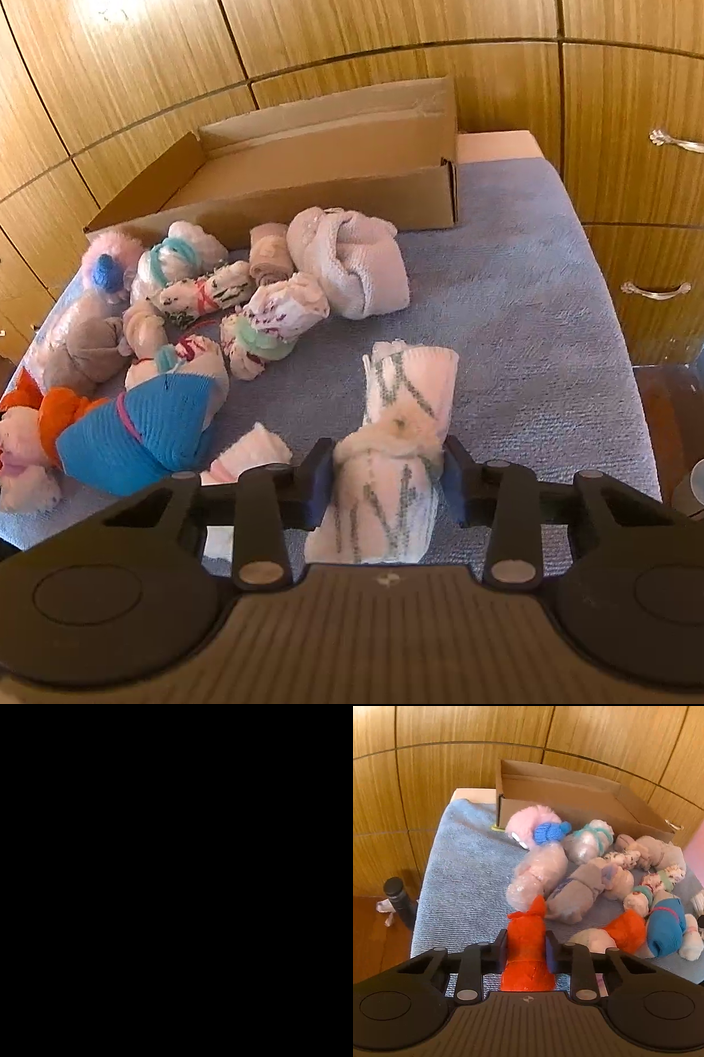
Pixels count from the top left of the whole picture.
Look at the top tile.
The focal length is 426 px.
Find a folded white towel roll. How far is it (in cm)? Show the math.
Pixel: (348, 257)
Edges: (335, 208), (361, 319)
Span in the image = sqrt((361 - 335)^2 + (319 - 208)^2) = 114 px
Physical span ≈ 6.1 cm
Distance from the camera = focal length * physical span / span in the image = 426 * 6.1 / 114 = 22.8 cm
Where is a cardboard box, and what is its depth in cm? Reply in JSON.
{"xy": [332, 187], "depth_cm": 25.5}
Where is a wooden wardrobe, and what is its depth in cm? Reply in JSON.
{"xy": [390, 27], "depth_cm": 34.1}
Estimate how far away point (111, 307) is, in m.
0.26
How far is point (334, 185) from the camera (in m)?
0.25
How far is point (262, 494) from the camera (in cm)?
8.1
